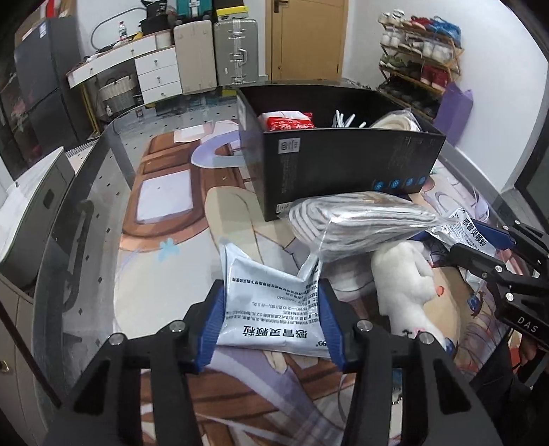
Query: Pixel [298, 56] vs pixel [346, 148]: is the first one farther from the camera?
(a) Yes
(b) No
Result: a
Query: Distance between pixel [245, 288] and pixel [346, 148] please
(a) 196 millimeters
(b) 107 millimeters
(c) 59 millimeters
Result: b
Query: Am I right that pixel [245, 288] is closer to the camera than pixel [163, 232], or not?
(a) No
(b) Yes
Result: b
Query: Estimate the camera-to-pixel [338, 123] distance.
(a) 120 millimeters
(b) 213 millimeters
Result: b
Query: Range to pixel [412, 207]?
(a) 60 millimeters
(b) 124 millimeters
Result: b
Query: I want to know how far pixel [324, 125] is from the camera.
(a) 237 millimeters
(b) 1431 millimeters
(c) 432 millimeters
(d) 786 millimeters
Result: a
